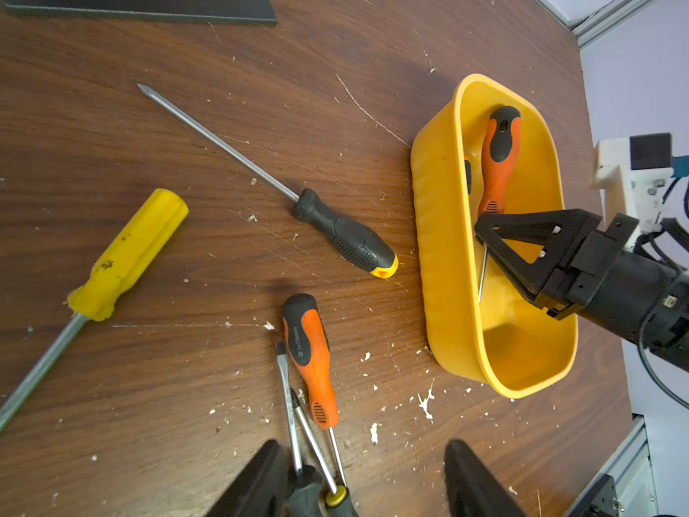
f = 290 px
Input: Which direction, left or right, in the image should the black-and-yellow screwdriver at x=362, y=248 be carried to place it onto the plain yellow-handled screwdriver at x=121, y=264?
Output: left
Input: If this picture were rotated 180 degrees, would the black-and-yellow screwdriver at x=362, y=248 end up to the left or right of the orange-and-black-handled screwdriver at x=503, y=135?
Output: right
Input: To push the plain yellow-handled screwdriver at x=121, y=264 toward the orange-and-black-handled screwdriver at x=503, y=135, which side of the plain yellow-handled screwdriver at x=121, y=264 does my hand go on, left or right, from the camera's view?
Output: left
Input: If you swept your eyes down from the top edge of the picture, which of the plain yellow-handled screwdriver at x=121, y=264 or the orange-and-black-handled screwdriver at x=503, y=135 would you come to first?
Output: the orange-and-black-handled screwdriver
